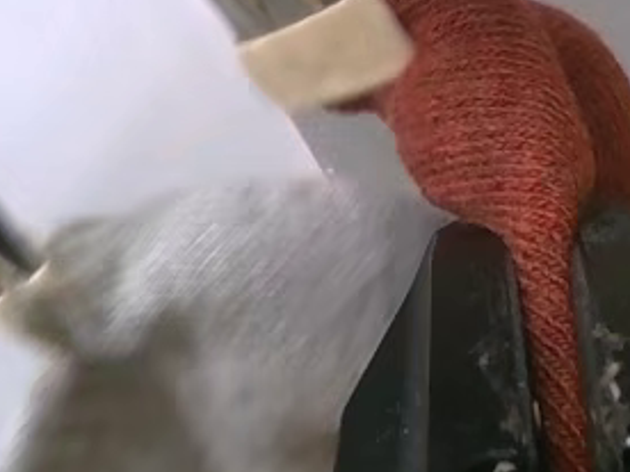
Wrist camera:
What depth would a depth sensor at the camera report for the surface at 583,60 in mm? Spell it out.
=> Ninety-nine millimetres
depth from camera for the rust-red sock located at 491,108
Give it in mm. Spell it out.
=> Eighty-seven millimetres
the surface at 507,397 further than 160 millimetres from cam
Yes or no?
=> No
